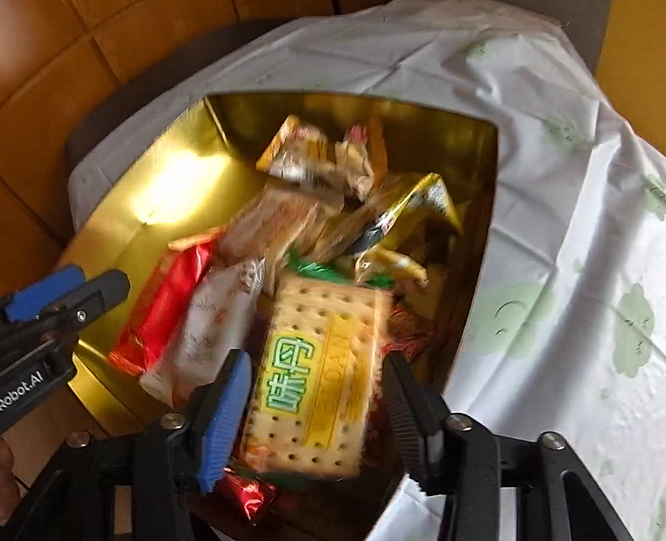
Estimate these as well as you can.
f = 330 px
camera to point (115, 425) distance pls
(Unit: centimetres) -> Approximately 14 centimetres.
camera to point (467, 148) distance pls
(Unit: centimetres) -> Approximately 22 centimetres.
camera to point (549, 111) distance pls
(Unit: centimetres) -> Approximately 26 centimetres.
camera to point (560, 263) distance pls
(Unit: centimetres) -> Approximately 19 centimetres.
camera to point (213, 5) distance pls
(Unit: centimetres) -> Approximately 63 centimetres.
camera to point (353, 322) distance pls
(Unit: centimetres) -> Approximately 13 centimetres.
